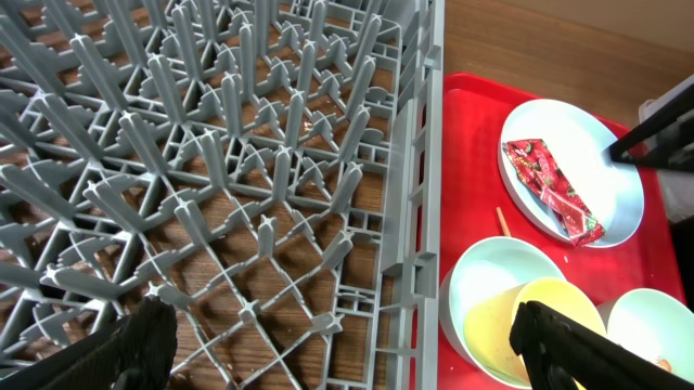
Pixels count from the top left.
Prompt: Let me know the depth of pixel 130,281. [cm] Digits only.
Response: 25.9

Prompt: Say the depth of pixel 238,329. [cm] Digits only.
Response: 27.1

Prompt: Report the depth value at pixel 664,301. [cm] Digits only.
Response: 32.8

